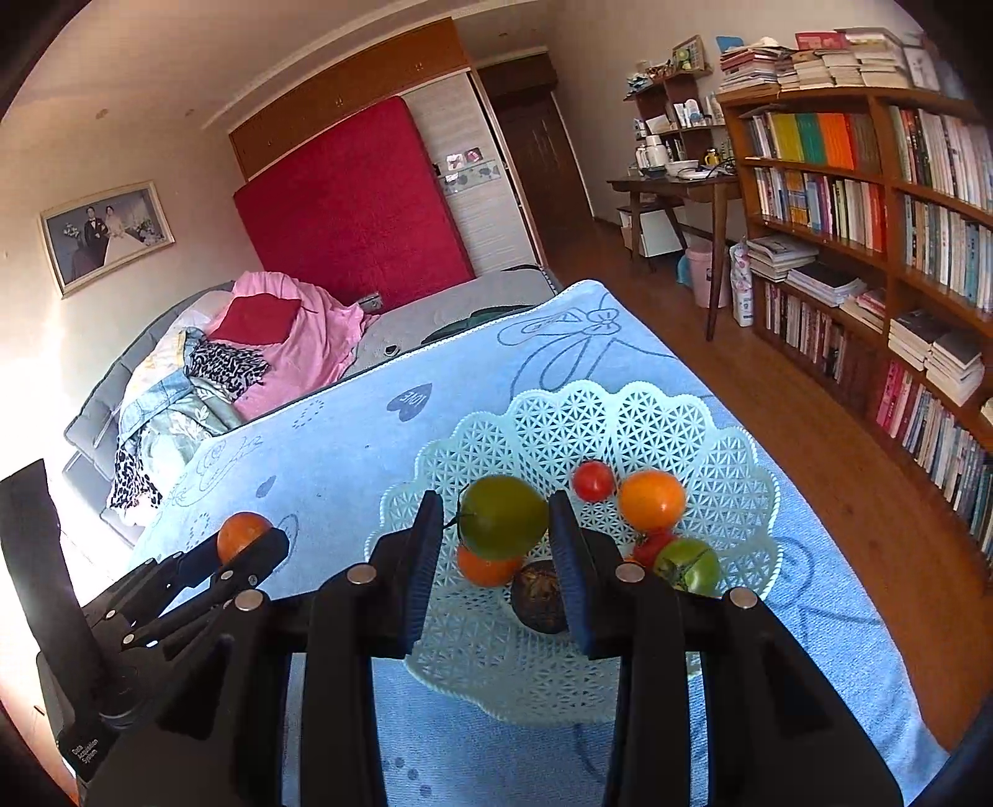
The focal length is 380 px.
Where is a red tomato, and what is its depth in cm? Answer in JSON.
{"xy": [594, 477], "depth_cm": 23.6}
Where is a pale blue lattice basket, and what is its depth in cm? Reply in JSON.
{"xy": [473, 651], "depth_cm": 15.9}
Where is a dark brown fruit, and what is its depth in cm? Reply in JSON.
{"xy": [535, 595], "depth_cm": 17.4}
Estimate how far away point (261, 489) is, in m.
0.413
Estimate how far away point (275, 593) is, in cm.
26.8
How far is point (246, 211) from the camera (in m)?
2.671
